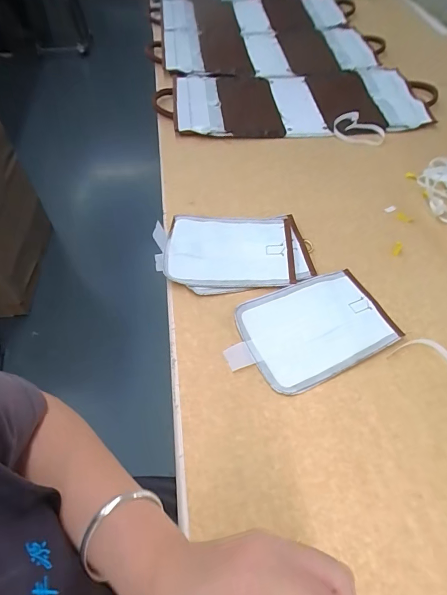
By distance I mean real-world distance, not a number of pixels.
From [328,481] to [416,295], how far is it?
277mm

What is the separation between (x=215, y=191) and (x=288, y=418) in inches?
14.88

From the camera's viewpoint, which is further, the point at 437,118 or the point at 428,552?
the point at 437,118

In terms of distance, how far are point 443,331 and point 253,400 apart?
264 millimetres

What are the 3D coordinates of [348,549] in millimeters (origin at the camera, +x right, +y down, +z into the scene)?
(113, 229, 342)

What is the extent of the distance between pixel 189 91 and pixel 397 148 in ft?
1.43

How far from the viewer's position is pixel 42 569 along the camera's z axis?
0.22 metres

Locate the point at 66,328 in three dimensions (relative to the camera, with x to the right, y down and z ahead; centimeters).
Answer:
(-75.6, 14.7, 181.2)

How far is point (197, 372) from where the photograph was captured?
1.437 ft

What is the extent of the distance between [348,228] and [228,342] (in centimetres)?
28.3

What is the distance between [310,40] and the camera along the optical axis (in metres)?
1.01

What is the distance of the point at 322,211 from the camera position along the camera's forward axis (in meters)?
0.61

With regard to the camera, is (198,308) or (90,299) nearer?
(198,308)

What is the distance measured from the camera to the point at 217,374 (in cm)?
43.7

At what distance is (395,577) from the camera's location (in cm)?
33.2

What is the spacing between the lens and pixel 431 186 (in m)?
0.59

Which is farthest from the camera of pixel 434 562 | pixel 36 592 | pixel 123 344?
pixel 123 344

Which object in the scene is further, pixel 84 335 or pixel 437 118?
pixel 84 335

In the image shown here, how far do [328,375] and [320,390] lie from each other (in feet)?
0.07

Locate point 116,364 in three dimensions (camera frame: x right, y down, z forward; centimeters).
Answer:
(-49.6, 31.0, 174.8)

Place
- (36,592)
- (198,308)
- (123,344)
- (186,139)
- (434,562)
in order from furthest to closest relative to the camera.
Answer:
1. (123,344)
2. (186,139)
3. (198,308)
4. (434,562)
5. (36,592)

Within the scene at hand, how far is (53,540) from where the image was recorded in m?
0.24

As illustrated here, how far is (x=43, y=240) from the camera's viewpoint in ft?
5.35
